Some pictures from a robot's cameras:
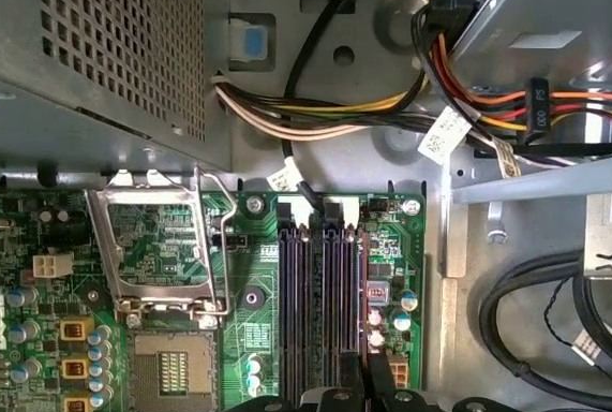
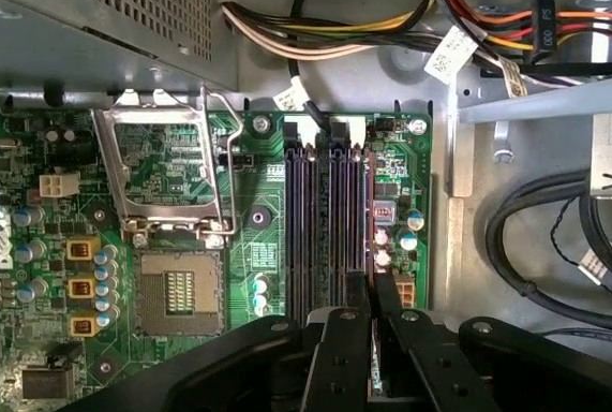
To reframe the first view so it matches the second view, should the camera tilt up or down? down
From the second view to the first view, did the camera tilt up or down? up
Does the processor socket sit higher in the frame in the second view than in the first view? yes
